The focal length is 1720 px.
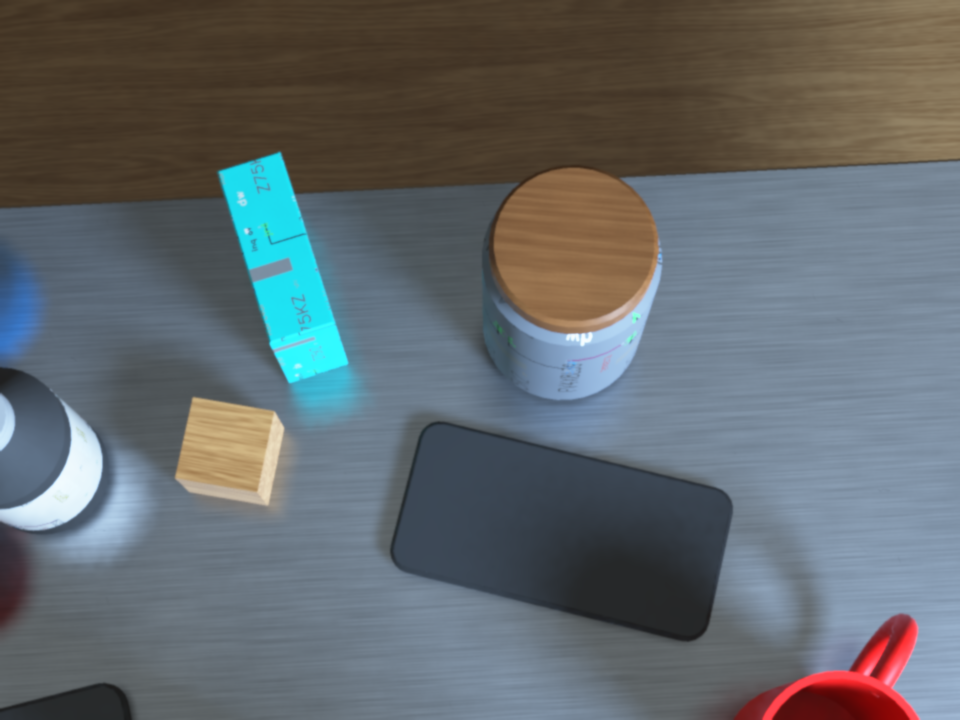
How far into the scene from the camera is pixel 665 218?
821 millimetres

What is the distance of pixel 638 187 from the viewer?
2.706 feet

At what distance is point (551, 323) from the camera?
680mm

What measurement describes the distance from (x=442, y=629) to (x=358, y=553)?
0.169ft

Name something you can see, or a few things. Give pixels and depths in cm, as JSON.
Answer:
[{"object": "mug", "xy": [847, 687], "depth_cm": 70.4}, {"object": "phone", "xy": [562, 531], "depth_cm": 77.7}]

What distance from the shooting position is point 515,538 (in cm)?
77.6

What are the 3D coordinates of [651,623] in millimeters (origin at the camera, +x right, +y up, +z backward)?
(76, -117, -767)

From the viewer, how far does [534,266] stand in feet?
2.24

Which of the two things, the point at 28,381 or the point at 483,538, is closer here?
the point at 28,381

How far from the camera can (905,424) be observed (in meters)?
0.80

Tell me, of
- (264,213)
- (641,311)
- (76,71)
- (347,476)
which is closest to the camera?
(641,311)

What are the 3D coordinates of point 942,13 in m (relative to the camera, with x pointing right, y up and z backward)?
(0.411, 0.308, -1.531)

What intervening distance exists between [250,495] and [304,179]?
764 mm

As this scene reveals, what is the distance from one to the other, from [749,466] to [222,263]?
0.27 meters

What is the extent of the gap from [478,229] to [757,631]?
227mm

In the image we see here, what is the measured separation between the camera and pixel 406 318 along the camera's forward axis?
810 mm

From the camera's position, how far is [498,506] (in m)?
0.78

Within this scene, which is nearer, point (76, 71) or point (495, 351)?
point (495, 351)
